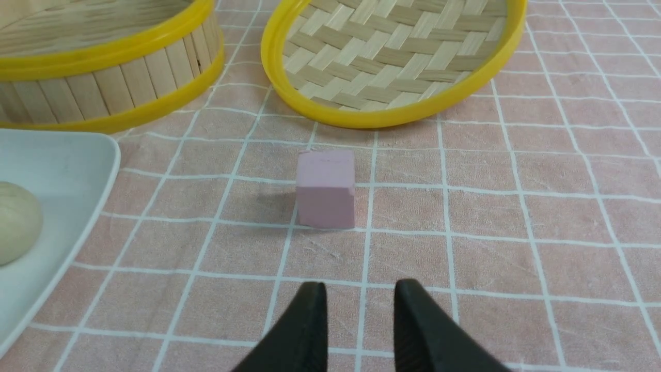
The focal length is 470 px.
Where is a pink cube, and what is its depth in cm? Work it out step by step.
Position in the image: (327, 168)
Endpoints: (325, 151), (325, 228)
Apparent size = 228 - 151 = 77 px
True size ~ 4.8 cm
Depth = focal length * true size / apparent size = 470 * 4.8 / 77 = 29.3 cm
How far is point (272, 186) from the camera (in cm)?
32.0
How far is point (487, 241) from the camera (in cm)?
27.9
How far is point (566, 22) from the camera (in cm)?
48.4
